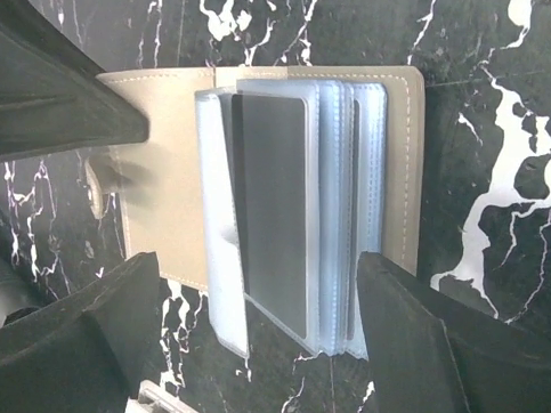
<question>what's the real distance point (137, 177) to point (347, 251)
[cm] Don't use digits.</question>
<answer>Twelve centimetres.</answer>
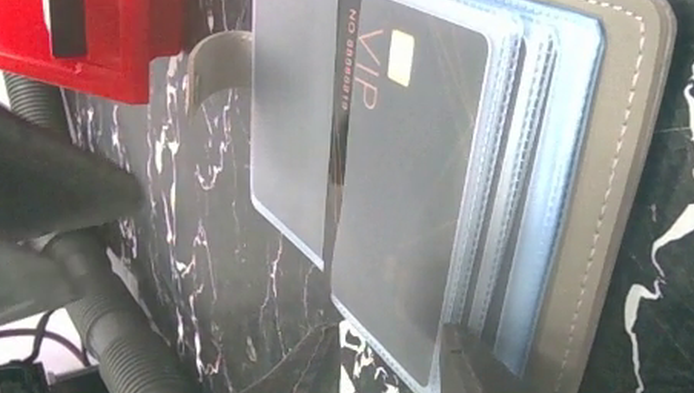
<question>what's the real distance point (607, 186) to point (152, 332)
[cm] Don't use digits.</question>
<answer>Thirty-nine centimetres.</answer>
